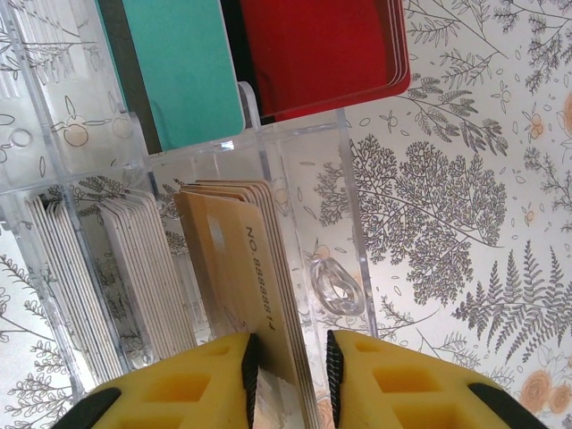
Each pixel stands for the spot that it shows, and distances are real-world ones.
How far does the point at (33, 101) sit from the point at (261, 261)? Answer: 0.127 metres
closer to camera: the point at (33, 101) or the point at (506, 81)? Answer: the point at (33, 101)
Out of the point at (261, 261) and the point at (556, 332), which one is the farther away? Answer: the point at (556, 332)
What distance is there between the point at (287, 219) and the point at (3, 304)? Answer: 0.132 metres
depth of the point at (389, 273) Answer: 0.222 metres
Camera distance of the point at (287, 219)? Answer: 0.189 metres
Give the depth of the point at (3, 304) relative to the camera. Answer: 0.145 metres
